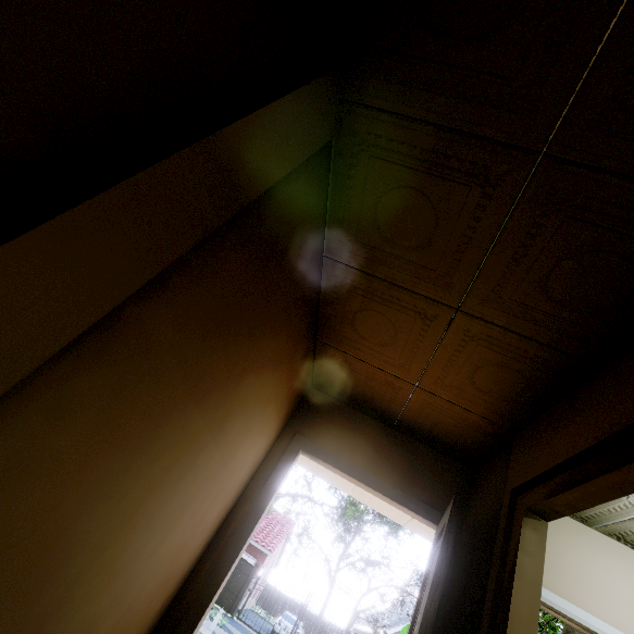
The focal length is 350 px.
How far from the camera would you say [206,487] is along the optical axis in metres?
2.32

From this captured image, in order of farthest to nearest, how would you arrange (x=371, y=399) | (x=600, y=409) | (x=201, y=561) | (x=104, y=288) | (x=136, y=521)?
(x=371, y=399) → (x=201, y=561) → (x=600, y=409) → (x=136, y=521) → (x=104, y=288)

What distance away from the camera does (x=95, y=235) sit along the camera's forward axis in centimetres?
87

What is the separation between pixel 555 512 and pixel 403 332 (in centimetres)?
144

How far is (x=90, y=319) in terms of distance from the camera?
955 mm

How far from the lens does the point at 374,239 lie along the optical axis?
2.22m

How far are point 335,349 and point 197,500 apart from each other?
5.39 feet

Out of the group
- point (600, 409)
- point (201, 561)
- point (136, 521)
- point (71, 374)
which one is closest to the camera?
point (71, 374)

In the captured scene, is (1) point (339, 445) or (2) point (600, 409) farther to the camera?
(1) point (339, 445)

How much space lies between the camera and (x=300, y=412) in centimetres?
375

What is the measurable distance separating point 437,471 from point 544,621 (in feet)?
42.6

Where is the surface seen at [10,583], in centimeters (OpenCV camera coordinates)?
(-100, 87, 113)

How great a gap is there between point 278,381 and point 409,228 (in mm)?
1535

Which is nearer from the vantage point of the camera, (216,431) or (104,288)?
(104,288)

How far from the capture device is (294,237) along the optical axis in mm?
1994

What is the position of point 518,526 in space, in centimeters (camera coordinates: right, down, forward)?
(128, 133, 214)

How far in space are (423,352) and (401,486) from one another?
4.91 feet

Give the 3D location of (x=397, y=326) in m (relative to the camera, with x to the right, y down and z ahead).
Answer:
(0.61, 0.08, 2.64)

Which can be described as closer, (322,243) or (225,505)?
(322,243)

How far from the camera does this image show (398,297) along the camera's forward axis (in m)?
2.43

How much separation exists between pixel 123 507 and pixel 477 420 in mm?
2613

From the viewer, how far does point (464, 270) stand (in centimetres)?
204

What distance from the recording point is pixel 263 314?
2043 mm
